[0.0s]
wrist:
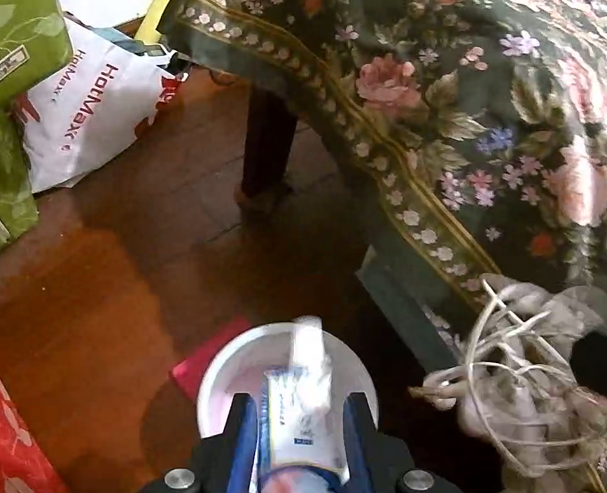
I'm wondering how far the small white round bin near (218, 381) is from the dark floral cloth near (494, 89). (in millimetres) 358 millimeters.
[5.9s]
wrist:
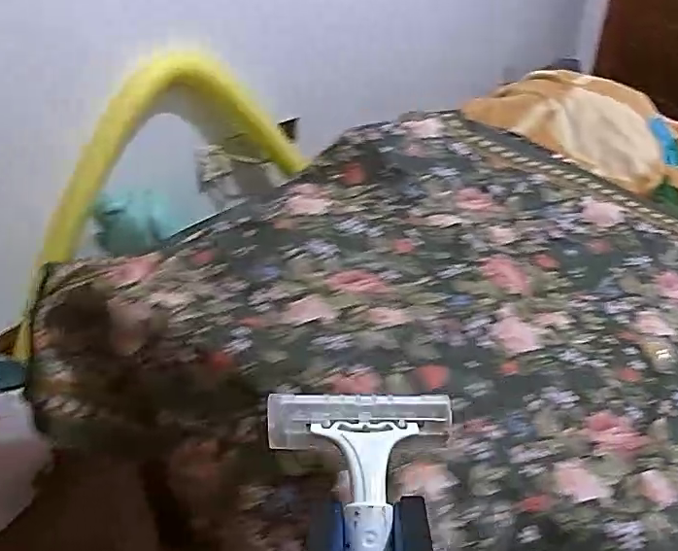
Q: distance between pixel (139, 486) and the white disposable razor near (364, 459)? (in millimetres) 885 millimeters.
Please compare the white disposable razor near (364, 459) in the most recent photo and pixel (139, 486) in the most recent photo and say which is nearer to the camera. The white disposable razor near (364, 459) in the most recent photo.
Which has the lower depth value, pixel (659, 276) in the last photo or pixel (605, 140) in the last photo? Pixel (659, 276) in the last photo.
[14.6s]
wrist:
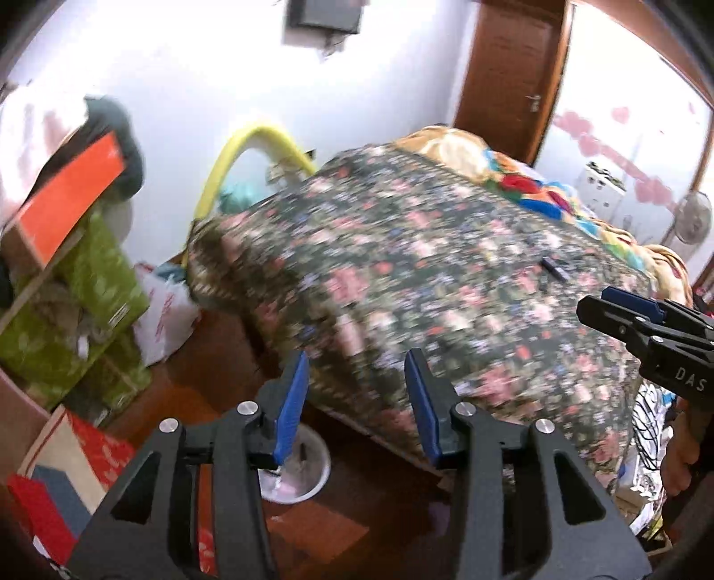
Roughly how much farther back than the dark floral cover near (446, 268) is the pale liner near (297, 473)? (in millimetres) 80 millimeters.
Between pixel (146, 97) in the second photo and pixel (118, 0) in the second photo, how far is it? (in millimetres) 204 millimeters.
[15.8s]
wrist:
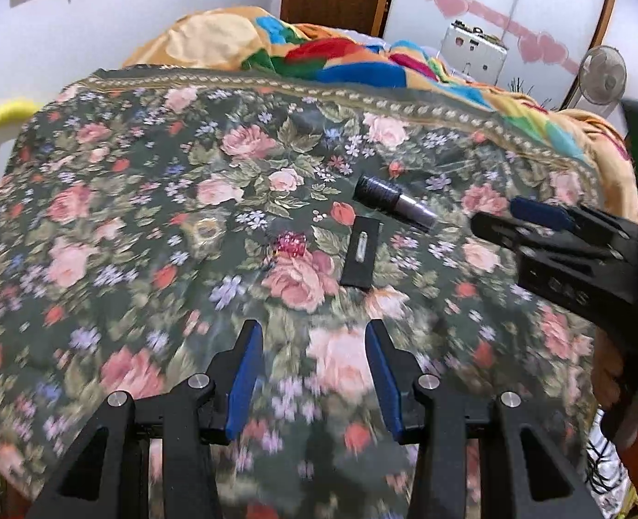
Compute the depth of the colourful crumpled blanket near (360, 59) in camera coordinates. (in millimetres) 352 millimeters.
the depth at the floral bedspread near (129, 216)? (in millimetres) 233 millimeters.
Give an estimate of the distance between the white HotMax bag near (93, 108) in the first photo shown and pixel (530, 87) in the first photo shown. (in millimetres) 630 millimeters.
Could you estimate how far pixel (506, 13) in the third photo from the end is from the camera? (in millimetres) 2071 millimeters.
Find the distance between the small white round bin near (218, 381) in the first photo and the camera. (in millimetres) 377 millimeters.
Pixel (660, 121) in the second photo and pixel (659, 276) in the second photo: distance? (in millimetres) 426 millimeters.
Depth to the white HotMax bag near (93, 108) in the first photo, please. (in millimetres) 569 millimeters.
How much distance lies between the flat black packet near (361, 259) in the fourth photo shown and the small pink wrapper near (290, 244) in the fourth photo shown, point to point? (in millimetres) 59 millimeters.
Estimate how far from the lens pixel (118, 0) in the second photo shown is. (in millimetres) 972 millimeters.
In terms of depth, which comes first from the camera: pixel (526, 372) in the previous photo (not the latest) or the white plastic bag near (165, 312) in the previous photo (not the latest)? Pixel (526, 372) in the previous photo (not the latest).
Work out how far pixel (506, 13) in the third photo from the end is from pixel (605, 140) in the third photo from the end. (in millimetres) 1518 millimeters.
